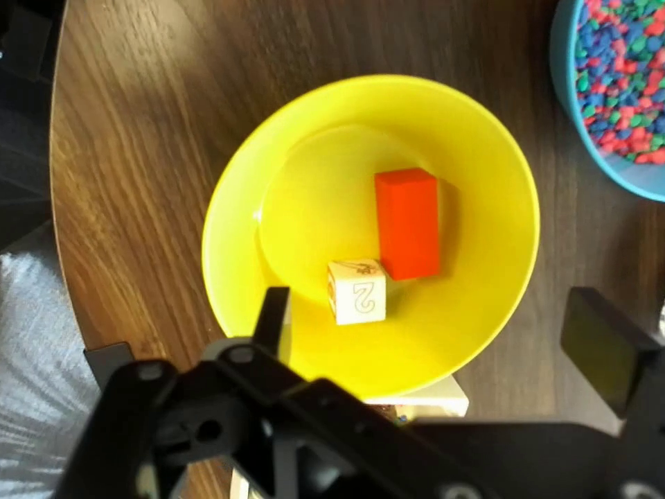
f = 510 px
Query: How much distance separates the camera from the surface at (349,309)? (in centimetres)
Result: 30.2
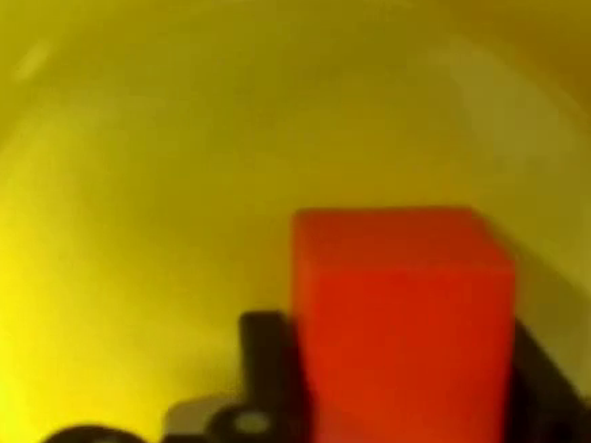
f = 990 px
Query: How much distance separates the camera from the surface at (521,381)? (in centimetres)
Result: 14.6
